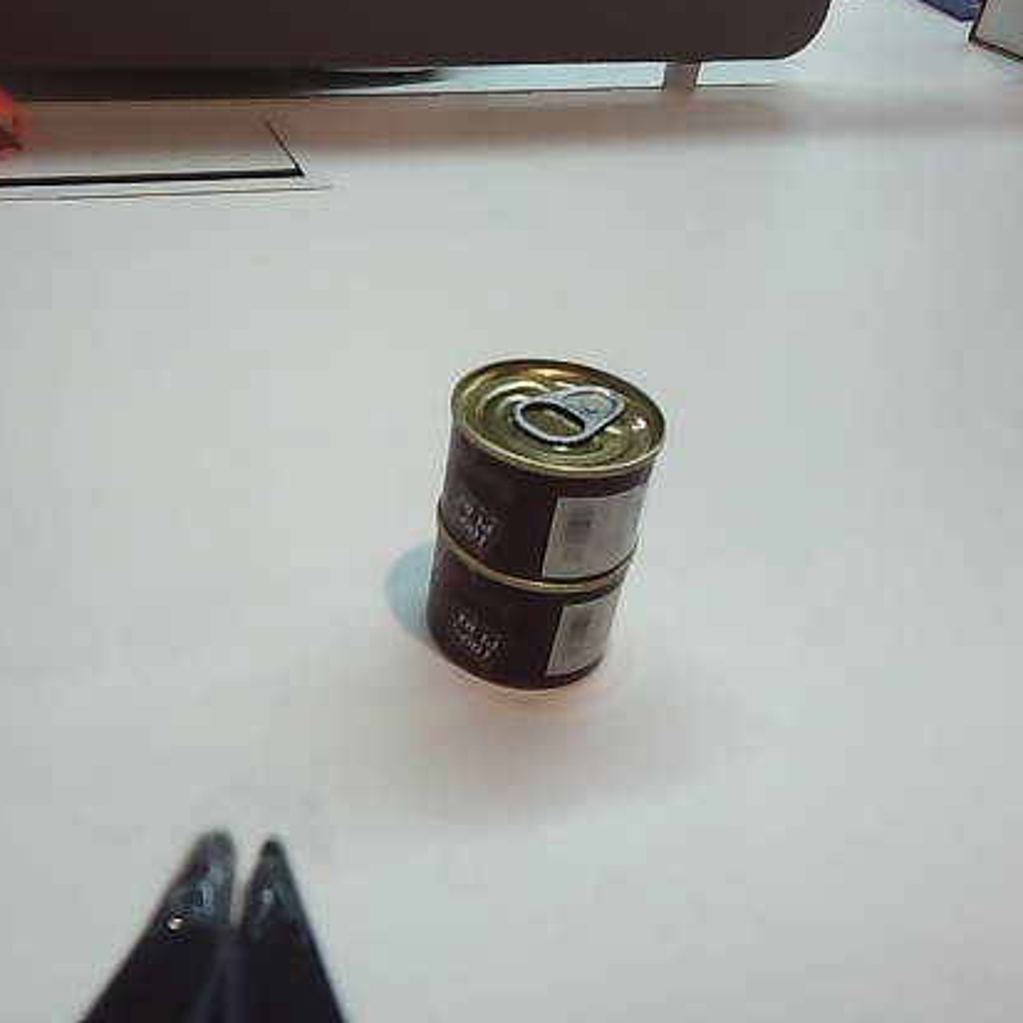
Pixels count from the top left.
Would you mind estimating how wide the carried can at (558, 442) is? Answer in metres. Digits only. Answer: 0.048
